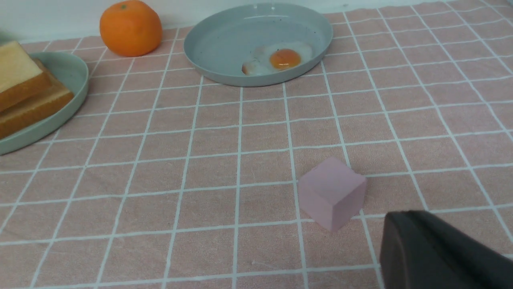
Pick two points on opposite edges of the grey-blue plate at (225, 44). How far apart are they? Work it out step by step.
Physical span ≈ 18.3 cm
Edge pixels: (184, 53), (332, 36)
Apparent span = √((332 − 184)² + (53 − 36)²) = 149 px
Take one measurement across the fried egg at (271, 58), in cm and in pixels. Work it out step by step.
Physical span ≈ 8.6 cm
Edge pixels: (242, 64), (312, 50)
Apparent span = √((312 − 242)² + (64 − 50)²) = 71 px
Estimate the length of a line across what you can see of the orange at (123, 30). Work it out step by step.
Physical span ≈ 7.7 cm
Edge pixels: (102, 38), (159, 19)
Apparent span = √((159 − 102)² + (38 − 19)²) = 60 px
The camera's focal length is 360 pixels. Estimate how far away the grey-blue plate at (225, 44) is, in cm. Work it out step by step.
Depth = focal length × physical span / apparent span = 360 × 18.3 / 149 = 44.2 cm
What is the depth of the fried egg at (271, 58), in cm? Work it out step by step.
Depth = focal length × physical span / apparent span = 360 × 8.6 / 71 = 43.6 cm
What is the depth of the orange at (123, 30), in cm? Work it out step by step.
Depth = focal length × physical span / apparent span = 360 × 7.7 / 60 = 46.2 cm
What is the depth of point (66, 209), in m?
0.307
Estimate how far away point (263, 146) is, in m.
0.337
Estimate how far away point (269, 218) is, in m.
0.276
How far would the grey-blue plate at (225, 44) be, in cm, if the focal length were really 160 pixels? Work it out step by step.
Depth = focal length × physical span / apparent span = 160 × 18.3 / 149 = 19.7 cm
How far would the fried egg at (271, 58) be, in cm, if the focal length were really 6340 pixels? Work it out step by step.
Depth = focal length × physical span / apparent span = 6340 × 8.6 / 71 = 767.9 cm
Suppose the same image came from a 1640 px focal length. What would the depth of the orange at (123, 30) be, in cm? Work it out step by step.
Depth = focal length × physical span / apparent span = 1640 × 7.7 / 60 = 210.5 cm
